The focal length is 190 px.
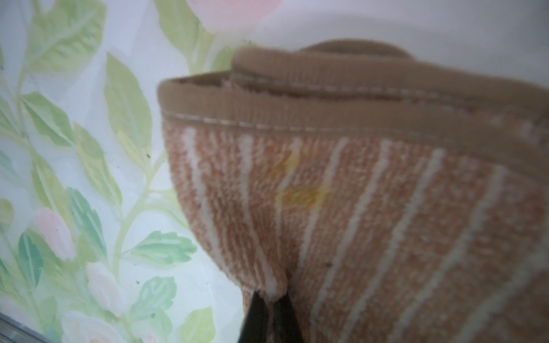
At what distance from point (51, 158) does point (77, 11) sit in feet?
0.266

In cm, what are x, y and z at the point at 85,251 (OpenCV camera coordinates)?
(-13.1, 5.0, 13.5)

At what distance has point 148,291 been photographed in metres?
0.135

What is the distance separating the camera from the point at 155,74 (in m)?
0.087

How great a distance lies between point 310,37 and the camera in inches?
2.75

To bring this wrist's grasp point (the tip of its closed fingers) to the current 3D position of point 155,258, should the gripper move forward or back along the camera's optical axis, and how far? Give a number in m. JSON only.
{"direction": "forward", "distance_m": 0.029}

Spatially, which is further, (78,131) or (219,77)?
(78,131)

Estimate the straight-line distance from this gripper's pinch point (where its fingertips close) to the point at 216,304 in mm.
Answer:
53

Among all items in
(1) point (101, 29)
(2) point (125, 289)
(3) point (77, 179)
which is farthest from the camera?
(2) point (125, 289)

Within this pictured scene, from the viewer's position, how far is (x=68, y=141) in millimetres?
110

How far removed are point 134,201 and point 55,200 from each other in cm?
6.5

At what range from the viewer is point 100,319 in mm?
156

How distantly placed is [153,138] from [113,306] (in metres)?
0.135

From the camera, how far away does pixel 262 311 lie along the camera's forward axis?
72mm

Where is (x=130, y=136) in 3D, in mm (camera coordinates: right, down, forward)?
(-73, -19, 100)

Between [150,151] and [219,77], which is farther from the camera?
[150,151]

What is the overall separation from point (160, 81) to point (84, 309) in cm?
19.0

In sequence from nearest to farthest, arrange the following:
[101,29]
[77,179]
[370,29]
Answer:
[370,29]
[101,29]
[77,179]

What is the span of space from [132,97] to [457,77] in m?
0.133

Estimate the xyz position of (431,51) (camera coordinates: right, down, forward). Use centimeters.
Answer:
(5.3, -3.8, 6.3)

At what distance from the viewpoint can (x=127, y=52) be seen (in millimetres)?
88

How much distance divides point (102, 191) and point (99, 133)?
34mm

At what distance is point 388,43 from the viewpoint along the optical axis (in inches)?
2.56

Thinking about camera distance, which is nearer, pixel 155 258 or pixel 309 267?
pixel 309 267

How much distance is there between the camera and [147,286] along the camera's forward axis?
0.133m

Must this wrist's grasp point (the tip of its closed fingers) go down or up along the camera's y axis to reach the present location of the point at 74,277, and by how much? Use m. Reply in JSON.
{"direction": "down", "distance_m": 0.022}

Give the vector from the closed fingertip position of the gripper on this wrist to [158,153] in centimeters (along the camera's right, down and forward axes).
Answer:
(-5.9, -6.1, 0.5)
